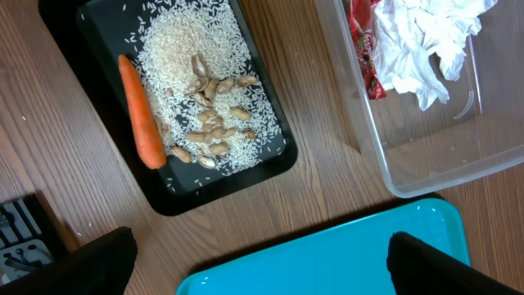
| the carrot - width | 2.3 centimeters |
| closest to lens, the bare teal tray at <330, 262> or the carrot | The carrot |
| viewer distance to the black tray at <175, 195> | 35.2 centimeters |
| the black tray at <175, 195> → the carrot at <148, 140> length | 8.6 centimeters |
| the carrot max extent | 13.4 centimeters |
